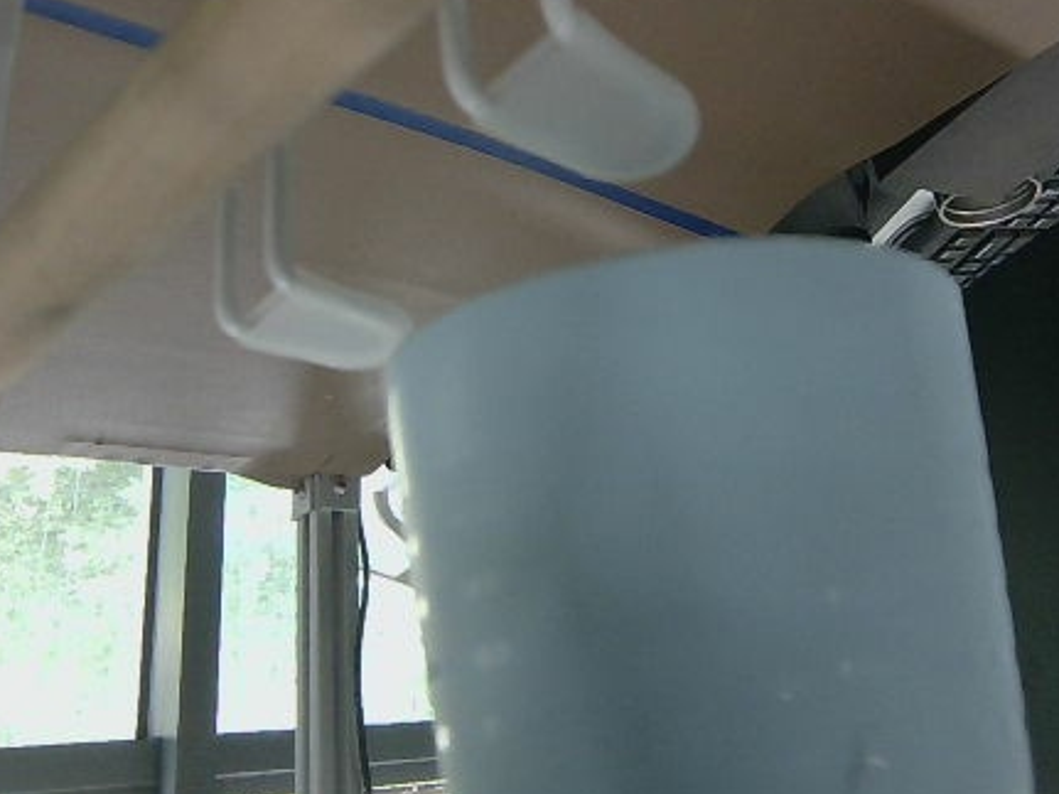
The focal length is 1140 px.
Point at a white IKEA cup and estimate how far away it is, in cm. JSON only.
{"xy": [696, 465], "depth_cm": 9.9}
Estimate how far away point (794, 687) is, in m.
0.095
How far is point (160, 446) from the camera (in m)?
0.662
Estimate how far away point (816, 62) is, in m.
0.407
